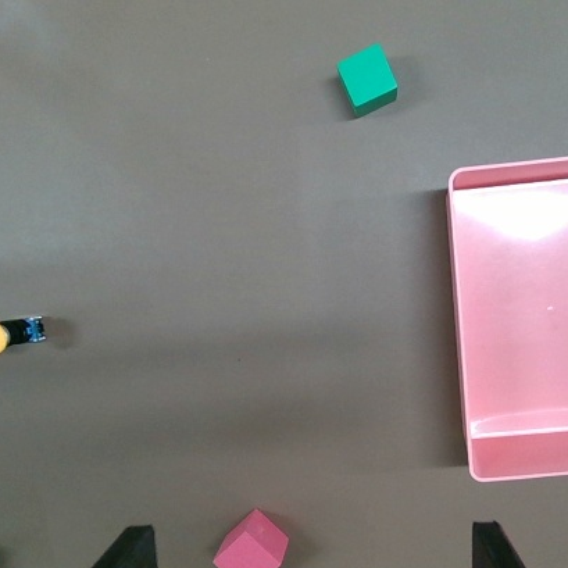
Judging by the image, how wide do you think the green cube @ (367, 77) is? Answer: The green cube @ (367, 77): about 5.0 centimetres.
